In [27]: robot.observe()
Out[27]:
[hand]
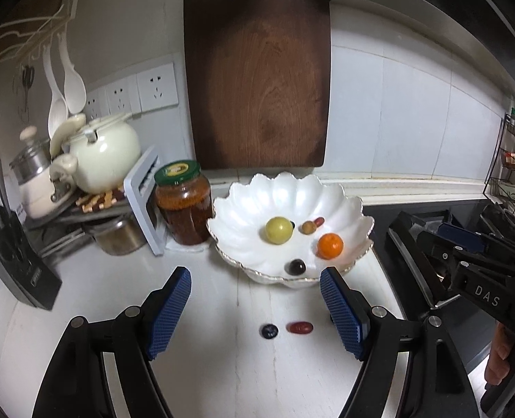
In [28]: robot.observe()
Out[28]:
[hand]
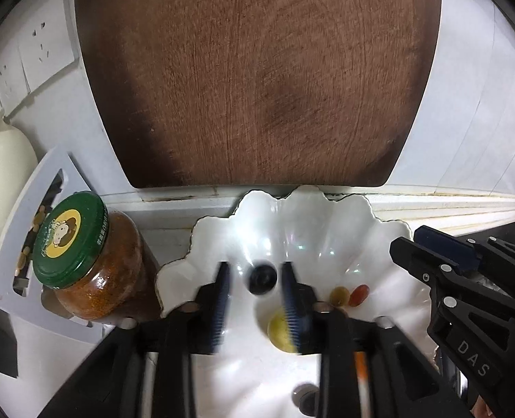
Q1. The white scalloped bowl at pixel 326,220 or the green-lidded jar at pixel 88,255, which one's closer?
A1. The green-lidded jar

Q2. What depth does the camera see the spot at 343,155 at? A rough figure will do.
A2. 170 millimeters

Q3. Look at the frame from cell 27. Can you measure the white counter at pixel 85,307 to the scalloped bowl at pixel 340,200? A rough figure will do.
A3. 550 millimeters

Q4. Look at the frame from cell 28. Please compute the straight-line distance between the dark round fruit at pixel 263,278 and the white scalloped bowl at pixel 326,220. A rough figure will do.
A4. 148 millimeters

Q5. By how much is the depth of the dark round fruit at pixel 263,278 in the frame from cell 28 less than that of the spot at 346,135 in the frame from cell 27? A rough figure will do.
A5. 314 millimeters

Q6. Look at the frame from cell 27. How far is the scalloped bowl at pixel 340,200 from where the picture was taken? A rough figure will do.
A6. 415 millimeters

